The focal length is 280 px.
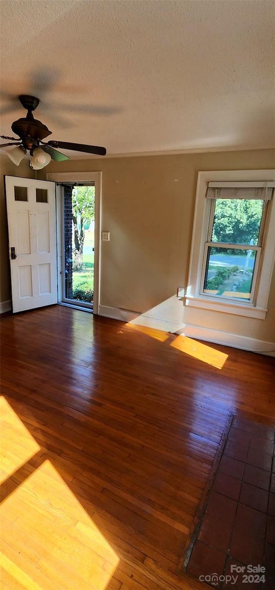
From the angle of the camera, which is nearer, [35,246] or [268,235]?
[268,235]

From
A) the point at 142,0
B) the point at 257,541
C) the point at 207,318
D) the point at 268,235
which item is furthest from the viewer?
the point at 207,318

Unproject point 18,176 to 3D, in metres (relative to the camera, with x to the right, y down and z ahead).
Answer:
(-1.89, -1.88, 4.42)

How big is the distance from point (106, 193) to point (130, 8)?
309 cm

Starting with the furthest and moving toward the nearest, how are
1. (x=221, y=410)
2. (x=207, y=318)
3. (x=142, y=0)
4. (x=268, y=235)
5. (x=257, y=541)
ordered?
(x=207, y=318)
(x=268, y=235)
(x=221, y=410)
(x=257, y=541)
(x=142, y=0)

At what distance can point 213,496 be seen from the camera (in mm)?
1686

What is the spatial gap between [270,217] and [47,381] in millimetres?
3028

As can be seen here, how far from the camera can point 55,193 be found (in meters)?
4.68

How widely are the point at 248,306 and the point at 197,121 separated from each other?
219cm

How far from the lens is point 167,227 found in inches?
152

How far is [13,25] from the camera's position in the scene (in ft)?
4.37

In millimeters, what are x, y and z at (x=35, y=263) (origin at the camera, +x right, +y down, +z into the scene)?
(-1674, -517, 4590)

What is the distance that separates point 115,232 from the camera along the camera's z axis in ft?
14.0

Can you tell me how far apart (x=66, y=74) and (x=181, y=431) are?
8.62ft

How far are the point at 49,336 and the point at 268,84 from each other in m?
3.41

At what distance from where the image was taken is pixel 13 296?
14.4 ft

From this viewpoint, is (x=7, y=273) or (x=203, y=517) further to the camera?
(x=7, y=273)

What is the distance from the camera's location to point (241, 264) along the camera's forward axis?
3.57 meters

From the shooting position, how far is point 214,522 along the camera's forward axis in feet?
5.03

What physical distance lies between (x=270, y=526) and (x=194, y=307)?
2611mm

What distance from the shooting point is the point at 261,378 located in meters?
3.02

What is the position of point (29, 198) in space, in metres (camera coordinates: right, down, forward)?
(-1.67, -1.49, 4.30)
